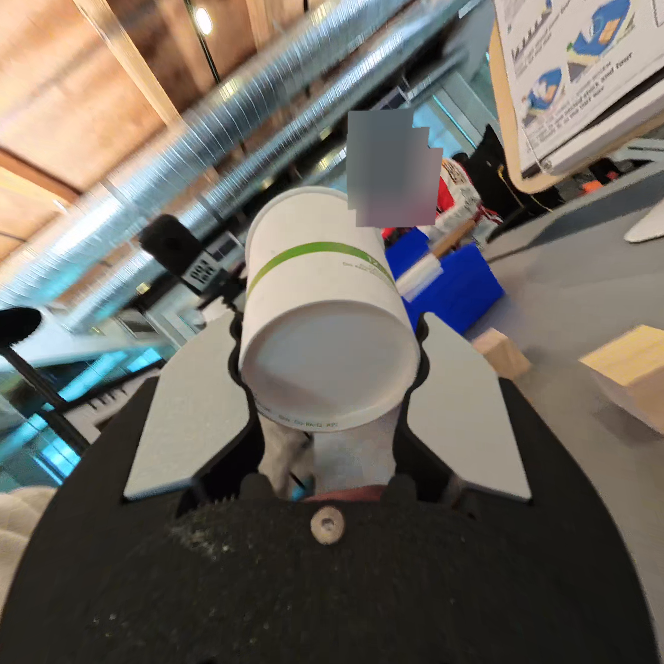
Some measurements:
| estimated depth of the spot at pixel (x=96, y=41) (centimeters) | 201.6 |
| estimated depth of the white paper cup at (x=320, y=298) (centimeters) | 8.2 |
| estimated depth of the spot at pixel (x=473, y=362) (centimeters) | 9.3 |
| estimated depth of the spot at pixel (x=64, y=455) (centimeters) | 393.1 |
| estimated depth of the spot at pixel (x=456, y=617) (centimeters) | 4.0 |
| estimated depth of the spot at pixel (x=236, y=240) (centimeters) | 445.7 |
